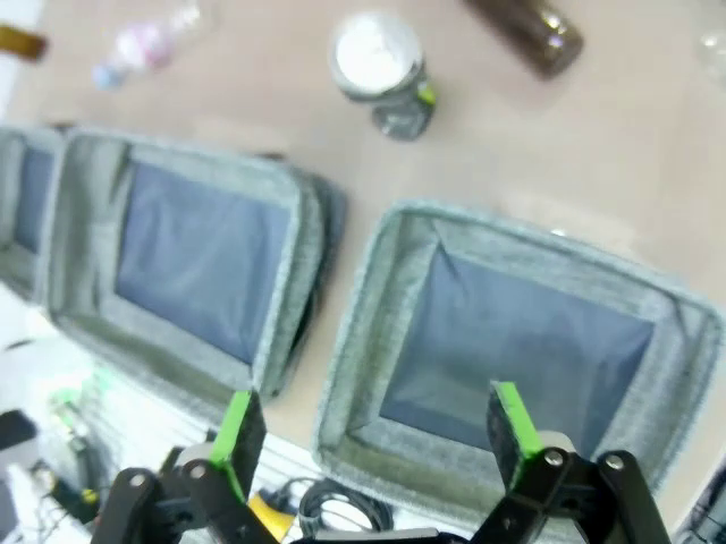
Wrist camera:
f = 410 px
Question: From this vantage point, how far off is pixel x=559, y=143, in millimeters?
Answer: About 315 mm.

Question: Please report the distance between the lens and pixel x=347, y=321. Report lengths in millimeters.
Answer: About 281 mm.

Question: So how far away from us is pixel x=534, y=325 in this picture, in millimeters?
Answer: About 323 mm.

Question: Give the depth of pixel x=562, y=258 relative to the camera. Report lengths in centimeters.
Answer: About 30.6 cm.

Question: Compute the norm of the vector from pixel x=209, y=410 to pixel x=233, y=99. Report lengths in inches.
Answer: About 12.2 in.

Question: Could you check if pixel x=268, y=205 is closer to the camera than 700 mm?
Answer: Yes.

